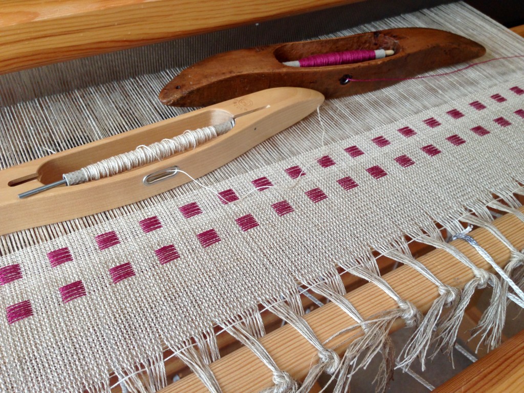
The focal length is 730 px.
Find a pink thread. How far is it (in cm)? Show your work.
Position in the image: (337, 58)
Endpoints: (299, 62), (374, 55)
Apparent span = √((374 − 299)² + (62 − 55)²) = 75 px
True span ≈ 7.0 cm
Distance from the camera = focal length × true span ÷ apparent span = 730 × 7.0 ÷ 75 = 68.1 cm
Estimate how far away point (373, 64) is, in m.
0.66
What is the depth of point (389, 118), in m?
0.66
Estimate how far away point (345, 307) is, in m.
0.51
